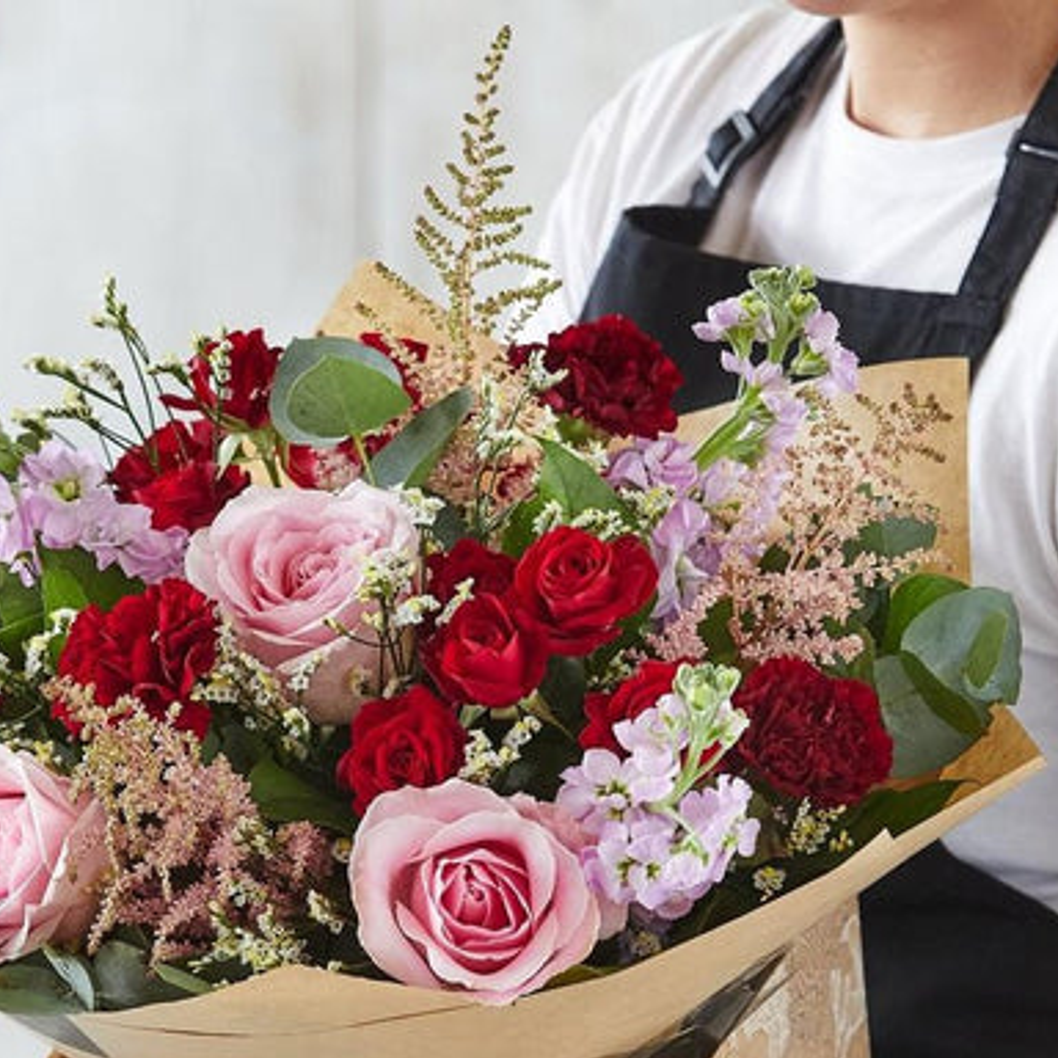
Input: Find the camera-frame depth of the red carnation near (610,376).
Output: 996 mm
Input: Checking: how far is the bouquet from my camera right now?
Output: 927 mm
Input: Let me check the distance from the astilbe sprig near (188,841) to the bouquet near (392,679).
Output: 80 mm
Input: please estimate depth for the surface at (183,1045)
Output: 919 mm
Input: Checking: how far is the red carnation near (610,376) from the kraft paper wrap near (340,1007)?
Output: 235 mm
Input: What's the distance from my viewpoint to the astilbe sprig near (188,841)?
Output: 892 mm
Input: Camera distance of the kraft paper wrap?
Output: 874 mm
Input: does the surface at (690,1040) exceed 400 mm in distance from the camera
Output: yes
